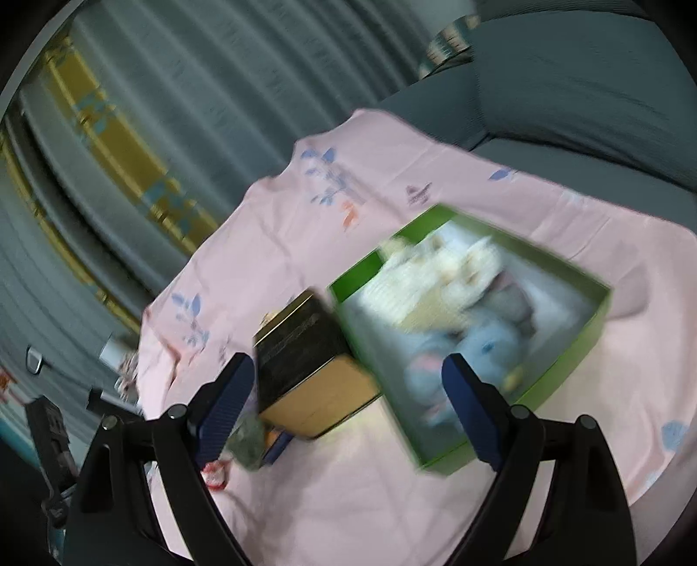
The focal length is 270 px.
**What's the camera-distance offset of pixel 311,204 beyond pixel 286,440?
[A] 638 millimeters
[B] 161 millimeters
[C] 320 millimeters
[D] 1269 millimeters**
C

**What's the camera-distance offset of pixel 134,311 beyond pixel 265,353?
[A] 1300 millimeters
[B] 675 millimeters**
B

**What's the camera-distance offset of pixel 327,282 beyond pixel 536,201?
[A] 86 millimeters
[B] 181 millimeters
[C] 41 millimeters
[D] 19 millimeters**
B

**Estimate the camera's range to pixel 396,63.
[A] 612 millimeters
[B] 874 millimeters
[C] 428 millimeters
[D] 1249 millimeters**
B

